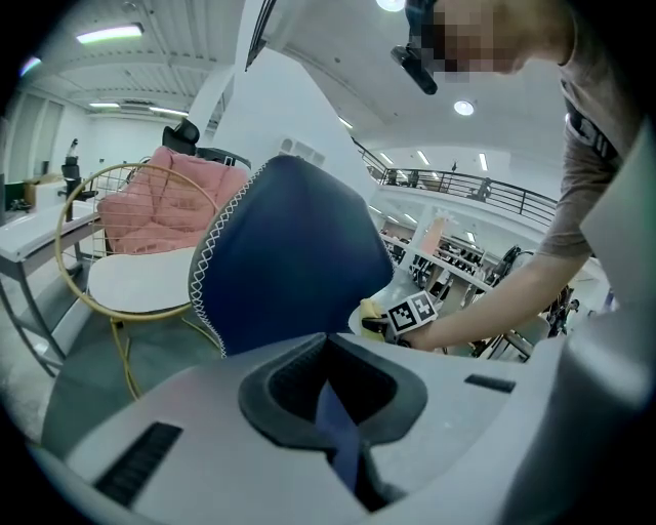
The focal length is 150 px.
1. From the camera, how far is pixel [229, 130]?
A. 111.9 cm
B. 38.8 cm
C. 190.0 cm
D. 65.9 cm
C
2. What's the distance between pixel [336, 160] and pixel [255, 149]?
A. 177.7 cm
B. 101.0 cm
A
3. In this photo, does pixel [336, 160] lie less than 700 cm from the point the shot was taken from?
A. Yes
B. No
A
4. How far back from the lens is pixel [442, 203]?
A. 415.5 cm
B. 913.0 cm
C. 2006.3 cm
A
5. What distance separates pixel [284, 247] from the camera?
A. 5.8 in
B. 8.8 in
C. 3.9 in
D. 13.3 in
B
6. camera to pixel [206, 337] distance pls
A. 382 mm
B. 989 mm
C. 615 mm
C
